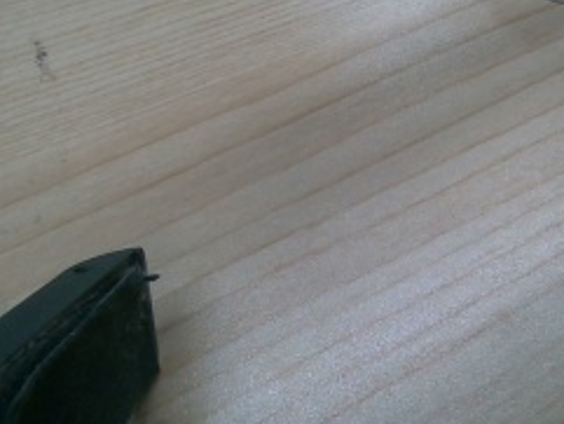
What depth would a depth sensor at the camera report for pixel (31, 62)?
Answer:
143 mm
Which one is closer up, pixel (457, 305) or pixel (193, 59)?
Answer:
pixel (457, 305)
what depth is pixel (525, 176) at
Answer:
108 mm
